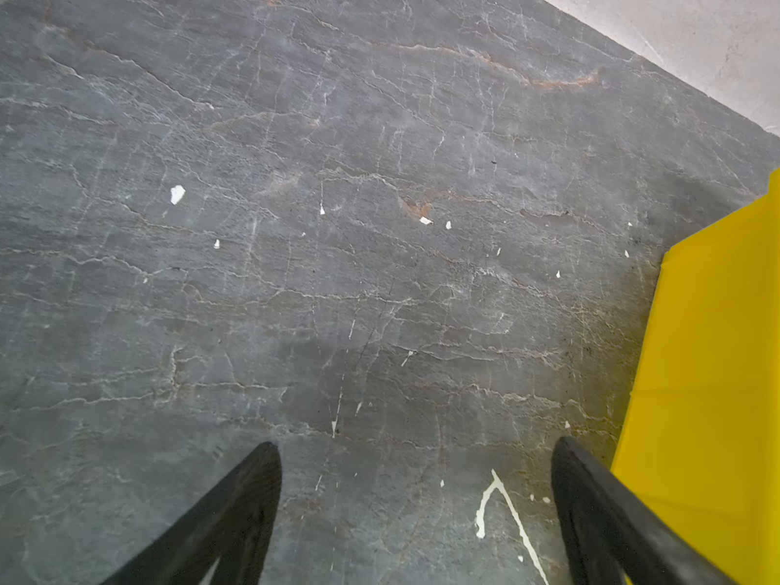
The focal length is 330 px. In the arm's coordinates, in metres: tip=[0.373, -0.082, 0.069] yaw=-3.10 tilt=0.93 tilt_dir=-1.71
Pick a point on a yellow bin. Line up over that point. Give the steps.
Yellow bin: at (761, 374)
Where the gripper would land: (385, 462)
Error right in the image ≈ 0.119 m
Error up in the image ≈ 0.025 m
Image right, in the arm's axes = (cos(yaw), sin(yaw)) = (cos(-3.10), sin(-3.10)) = (-0.999, -0.042)
Image up, in the arm's axes = (-sin(yaw), cos(yaw)) = (0.042, -0.999)
Move = error right × image right + error up × image up = 0.119 × (-0.999, -0.042) + 0.025 × (0.042, -0.999) = (-0.118, -0.030) m
New position = tip + move = (0.373, -0.082) + (-0.118, -0.030) = (0.255, -0.112) m
Length of the move = √((-0.118)² + (-0.030)²) = 0.122 m
Lined up to begin with (within 0.02 m)? 0.122 ≥ 0.02, so no
